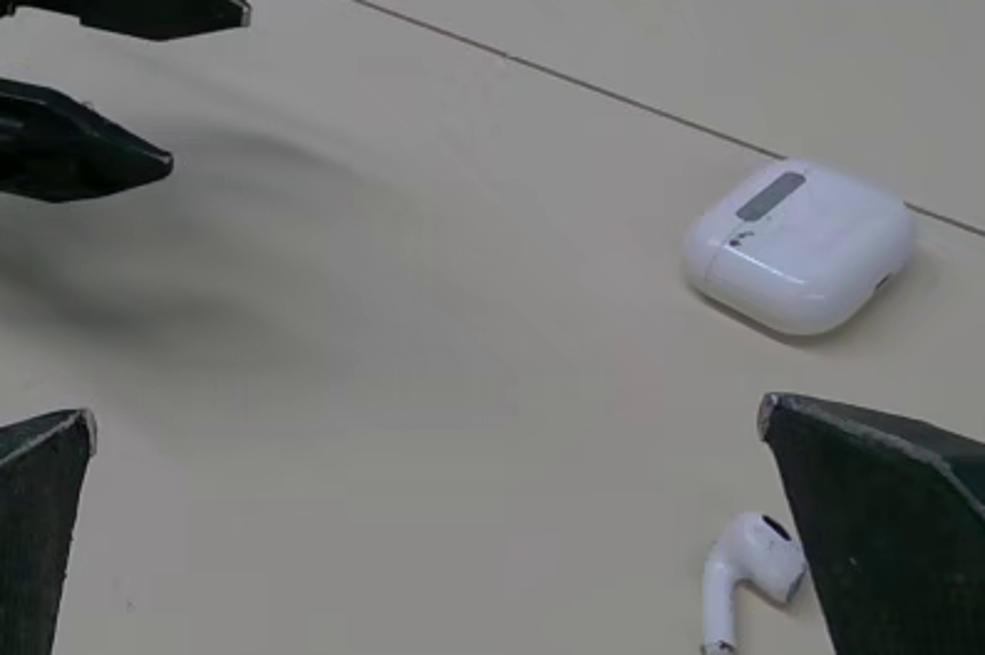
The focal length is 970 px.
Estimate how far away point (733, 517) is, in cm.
20.1
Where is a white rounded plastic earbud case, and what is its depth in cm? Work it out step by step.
Location: (797, 249)
Endpoints: (715, 206), (881, 285)
Size in pixels = sqrt((881 - 715)^2 + (285 - 206)^2) = 184 px
Real size: about 4.3 cm
Distance = focal length * real size / size in pixels = 970 * 4.3 / 184 = 22.7 cm
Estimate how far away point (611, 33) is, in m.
0.35
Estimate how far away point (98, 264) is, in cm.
29.1
